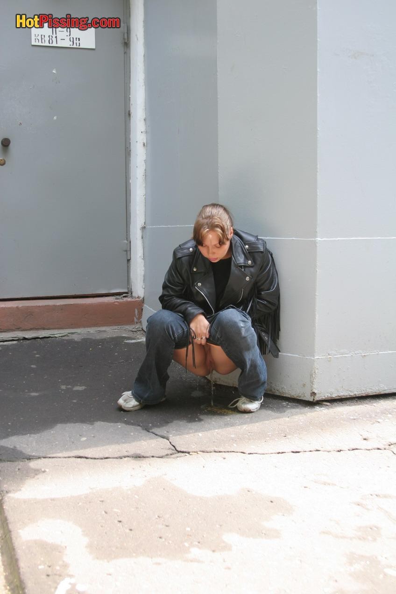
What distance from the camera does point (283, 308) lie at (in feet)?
11.7

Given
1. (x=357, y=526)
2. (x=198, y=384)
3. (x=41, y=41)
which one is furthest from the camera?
(x=41, y=41)

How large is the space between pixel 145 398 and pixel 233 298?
2.45 ft

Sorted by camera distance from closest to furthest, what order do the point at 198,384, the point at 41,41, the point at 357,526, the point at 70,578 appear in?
the point at 70,578
the point at 357,526
the point at 198,384
the point at 41,41

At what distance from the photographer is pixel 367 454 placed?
291 centimetres

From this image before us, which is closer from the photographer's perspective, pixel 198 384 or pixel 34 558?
pixel 34 558

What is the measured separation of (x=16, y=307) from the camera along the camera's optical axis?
500 centimetres

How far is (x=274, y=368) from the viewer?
3.66 metres

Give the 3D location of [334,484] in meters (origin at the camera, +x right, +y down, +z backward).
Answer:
(0.58, 0.80, -2.59)

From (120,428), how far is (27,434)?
471mm

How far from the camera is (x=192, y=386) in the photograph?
390 centimetres

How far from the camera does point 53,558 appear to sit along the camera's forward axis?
200 centimetres

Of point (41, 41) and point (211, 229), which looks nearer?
point (211, 229)

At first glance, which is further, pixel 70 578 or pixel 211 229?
pixel 211 229

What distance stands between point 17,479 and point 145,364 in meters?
1.00

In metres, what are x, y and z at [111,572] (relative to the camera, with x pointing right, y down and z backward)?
(-0.28, 0.88, -1.94)

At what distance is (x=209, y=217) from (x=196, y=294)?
47cm

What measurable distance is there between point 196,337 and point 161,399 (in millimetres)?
485

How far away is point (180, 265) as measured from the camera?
337 cm

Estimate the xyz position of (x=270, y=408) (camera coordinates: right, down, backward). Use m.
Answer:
(0.42, 0.64, -3.51)

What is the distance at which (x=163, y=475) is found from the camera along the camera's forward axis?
265 cm

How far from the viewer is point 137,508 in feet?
7.72

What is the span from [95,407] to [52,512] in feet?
4.04
